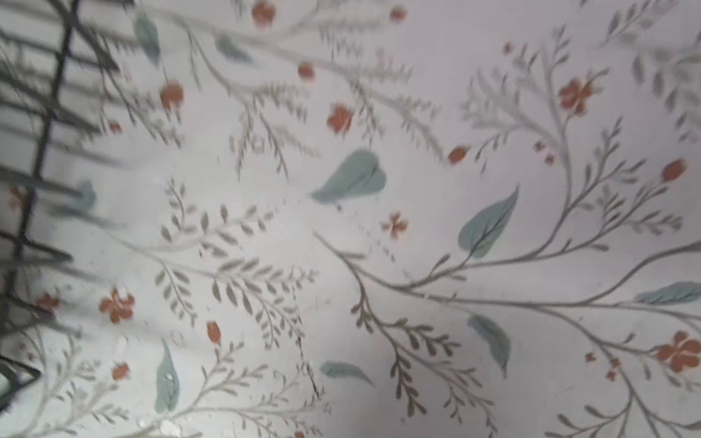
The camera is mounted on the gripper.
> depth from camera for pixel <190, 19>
roughly 0.234 m
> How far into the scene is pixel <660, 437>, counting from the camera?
roughly 0.203 m
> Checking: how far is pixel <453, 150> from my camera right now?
roughly 0.220 m
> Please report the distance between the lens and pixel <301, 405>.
roughly 0.213 m
